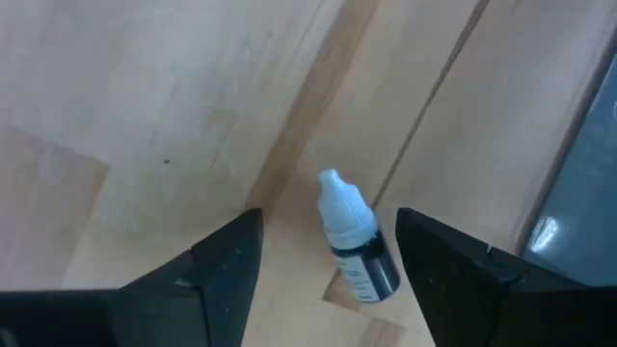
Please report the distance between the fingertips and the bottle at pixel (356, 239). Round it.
0.01 m
